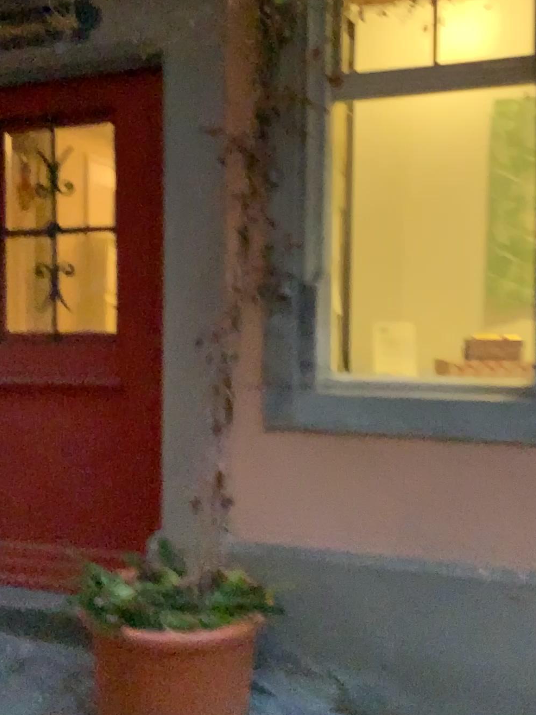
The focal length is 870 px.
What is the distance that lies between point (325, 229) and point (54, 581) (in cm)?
160

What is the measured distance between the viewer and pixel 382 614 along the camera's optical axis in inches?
102

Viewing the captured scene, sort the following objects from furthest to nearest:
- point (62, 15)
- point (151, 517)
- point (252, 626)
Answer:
point (151, 517), point (62, 15), point (252, 626)

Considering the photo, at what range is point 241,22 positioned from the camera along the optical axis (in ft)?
8.74

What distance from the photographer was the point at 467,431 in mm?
2501

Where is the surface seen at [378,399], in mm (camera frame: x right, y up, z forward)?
(331, -126, 2591)

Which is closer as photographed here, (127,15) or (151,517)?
(127,15)

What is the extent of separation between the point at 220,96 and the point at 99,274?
2058 millimetres

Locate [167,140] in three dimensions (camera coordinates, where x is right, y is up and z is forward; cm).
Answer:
(-34, 73, 294)

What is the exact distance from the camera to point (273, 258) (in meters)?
2.71

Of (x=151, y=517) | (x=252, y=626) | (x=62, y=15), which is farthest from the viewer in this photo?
(x=151, y=517)

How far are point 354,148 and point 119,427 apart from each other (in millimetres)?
1435

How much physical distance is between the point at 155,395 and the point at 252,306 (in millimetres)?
592

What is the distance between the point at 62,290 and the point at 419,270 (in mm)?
2102

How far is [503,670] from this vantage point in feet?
8.05

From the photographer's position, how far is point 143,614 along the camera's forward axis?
2429 mm

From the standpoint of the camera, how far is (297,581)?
269 centimetres

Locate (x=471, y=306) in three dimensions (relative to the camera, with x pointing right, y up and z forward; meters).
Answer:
(0.78, 0.20, 3.30)

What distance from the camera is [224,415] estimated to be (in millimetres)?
2759

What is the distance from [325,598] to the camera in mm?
2657

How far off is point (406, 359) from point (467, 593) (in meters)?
1.07

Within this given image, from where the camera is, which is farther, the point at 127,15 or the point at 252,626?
the point at 127,15

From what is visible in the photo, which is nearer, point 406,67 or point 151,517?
point 406,67
